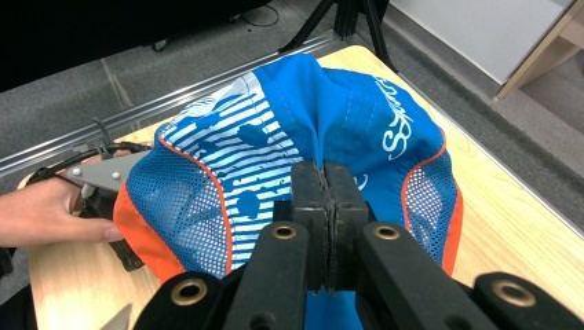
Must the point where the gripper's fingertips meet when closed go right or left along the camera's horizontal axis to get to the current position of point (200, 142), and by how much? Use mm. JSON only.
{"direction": "left", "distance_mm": 48}

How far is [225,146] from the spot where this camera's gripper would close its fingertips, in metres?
0.045

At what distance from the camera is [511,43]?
3.896 ft

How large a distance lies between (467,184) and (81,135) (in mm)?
1362

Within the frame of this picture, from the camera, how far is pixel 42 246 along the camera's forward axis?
1.183 feet

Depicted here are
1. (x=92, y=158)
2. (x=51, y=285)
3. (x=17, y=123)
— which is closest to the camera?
(x=92, y=158)

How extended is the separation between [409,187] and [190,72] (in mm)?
1461

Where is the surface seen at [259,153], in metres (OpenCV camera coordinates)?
(-0.014, -0.005, 0.132)

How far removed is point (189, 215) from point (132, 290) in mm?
260

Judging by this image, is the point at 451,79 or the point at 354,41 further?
the point at 354,41

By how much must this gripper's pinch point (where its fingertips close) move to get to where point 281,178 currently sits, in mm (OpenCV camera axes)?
(-13, 0, 26)

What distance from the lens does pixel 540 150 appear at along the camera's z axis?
121.5cm

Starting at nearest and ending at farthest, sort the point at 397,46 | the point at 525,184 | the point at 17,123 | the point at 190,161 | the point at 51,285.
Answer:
the point at 190,161
the point at 51,285
the point at 525,184
the point at 17,123
the point at 397,46

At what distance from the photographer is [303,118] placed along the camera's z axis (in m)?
0.122

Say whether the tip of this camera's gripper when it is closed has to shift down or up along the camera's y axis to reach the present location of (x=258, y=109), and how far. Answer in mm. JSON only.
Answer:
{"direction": "up", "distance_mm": 30}

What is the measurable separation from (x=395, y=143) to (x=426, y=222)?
4.6 centimetres

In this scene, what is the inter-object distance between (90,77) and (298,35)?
0.999 metres

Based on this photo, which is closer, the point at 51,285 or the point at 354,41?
the point at 51,285

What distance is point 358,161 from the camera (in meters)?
0.139

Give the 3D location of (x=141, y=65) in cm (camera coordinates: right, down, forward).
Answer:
(-72.5, -48.1, 143.7)

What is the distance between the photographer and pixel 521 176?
1152 mm

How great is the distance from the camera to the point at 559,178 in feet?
3.773

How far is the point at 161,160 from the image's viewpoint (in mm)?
137

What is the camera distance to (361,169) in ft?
0.468

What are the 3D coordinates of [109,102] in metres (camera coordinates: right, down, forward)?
(-0.797, -0.274, 1.303)

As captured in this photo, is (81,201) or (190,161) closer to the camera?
(190,161)

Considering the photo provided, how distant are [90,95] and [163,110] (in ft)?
1.142
